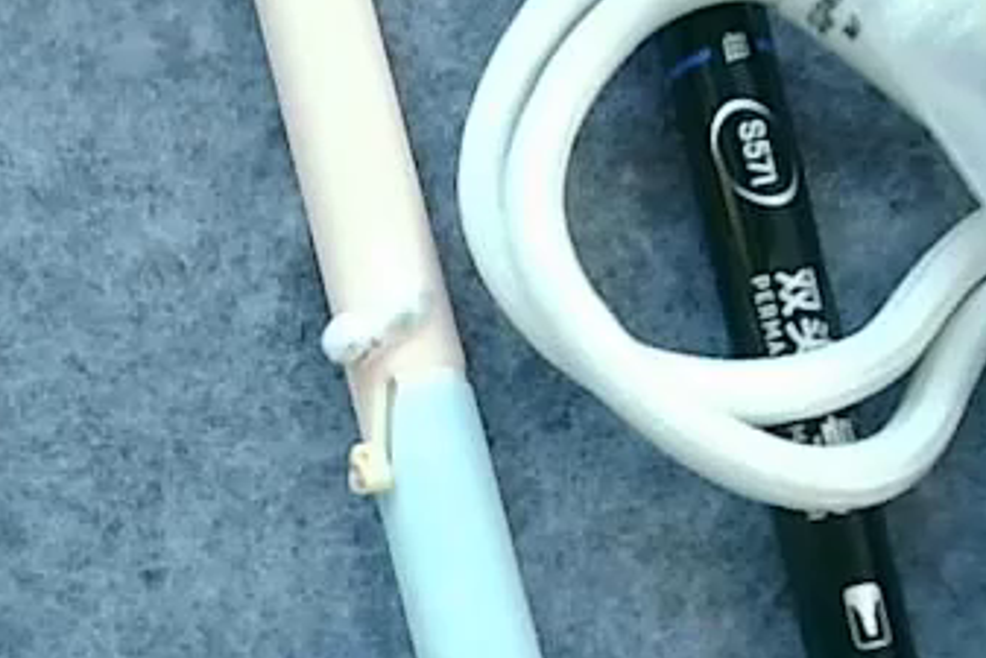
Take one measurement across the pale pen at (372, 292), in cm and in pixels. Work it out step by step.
Actual span ≈ 1.1 cm
Endpoints: (328, 304), (439, 275)
Apparent span = √((439 − 328)² + (304 − 275)²) = 115 px
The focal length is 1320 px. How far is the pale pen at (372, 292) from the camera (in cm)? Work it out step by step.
Depth = focal length × actual span ÷ apparent span = 1320 × 1.1 ÷ 115 = 12.6 cm
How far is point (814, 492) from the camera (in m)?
0.118
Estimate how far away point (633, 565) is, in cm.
13.3
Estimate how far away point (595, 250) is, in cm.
13.7
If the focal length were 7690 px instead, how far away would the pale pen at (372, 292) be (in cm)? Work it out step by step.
Depth = focal length × actual span ÷ apparent span = 7690 × 1.1 ÷ 115 = 73.6 cm
